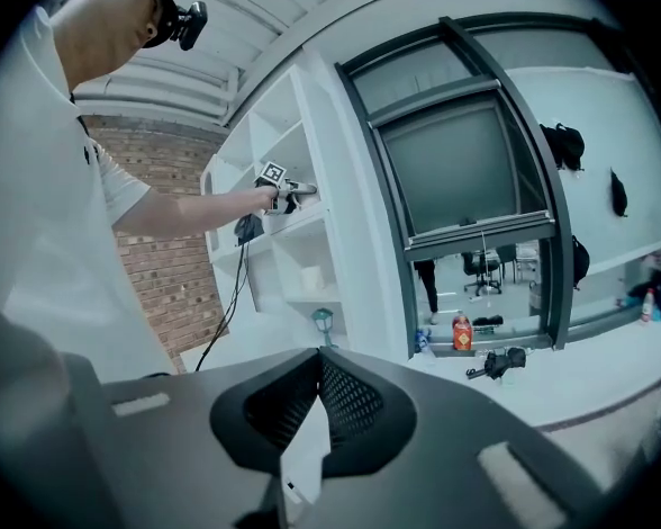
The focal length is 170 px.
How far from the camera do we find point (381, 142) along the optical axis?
87.2cm

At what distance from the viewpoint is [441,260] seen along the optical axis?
934mm

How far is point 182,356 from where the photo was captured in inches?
28.81

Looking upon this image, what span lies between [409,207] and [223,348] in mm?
1401

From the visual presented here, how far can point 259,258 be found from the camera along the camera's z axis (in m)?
1.147

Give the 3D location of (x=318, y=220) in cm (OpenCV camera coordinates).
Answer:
(-3.4, -13.2, 49.6)

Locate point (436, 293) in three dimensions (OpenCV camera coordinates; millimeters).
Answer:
(678, 179, 987)

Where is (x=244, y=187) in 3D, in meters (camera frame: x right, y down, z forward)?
(-0.442, -0.403, 0.780)

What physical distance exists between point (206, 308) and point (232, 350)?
471 millimetres

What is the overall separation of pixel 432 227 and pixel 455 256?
0.720 feet

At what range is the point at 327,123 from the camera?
0.531 metres

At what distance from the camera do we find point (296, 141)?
552 mm

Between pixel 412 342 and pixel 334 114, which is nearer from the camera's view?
pixel 334 114

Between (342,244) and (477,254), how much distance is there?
898 mm

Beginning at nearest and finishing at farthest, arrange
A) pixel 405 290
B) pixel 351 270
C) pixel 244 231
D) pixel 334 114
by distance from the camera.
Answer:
pixel 351 270, pixel 334 114, pixel 244 231, pixel 405 290

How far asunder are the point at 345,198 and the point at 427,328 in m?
1.026

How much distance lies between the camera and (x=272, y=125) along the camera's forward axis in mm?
692

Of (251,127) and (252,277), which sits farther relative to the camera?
(252,277)

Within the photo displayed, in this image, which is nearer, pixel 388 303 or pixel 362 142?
pixel 388 303

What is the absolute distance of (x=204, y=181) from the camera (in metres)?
0.940

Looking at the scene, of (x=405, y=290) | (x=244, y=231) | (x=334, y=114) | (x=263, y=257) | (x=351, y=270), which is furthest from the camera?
(x=263, y=257)

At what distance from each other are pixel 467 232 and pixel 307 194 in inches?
31.76

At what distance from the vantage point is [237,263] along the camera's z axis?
115.4 cm
